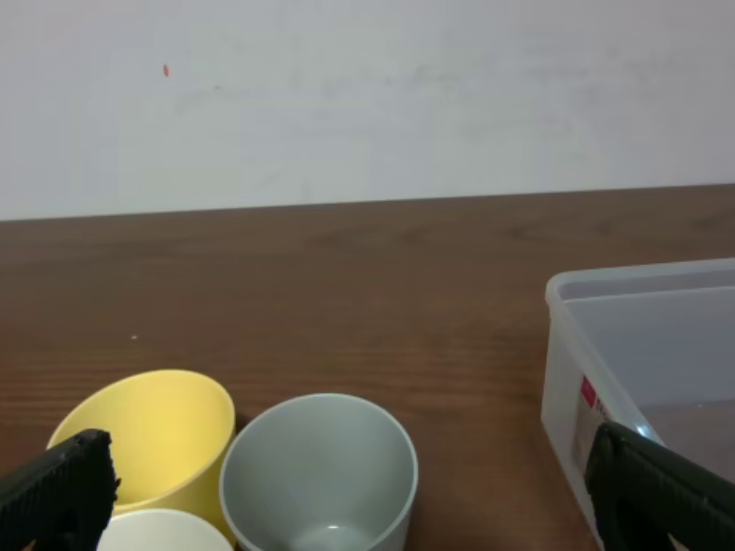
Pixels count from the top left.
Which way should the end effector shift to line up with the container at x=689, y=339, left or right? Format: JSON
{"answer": "right"}

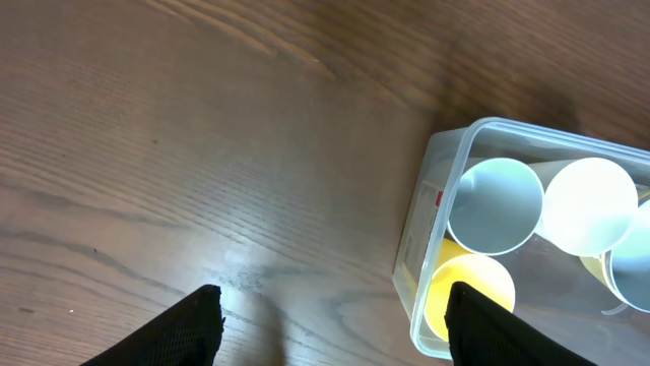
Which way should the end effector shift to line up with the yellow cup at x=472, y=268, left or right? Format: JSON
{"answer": "right"}

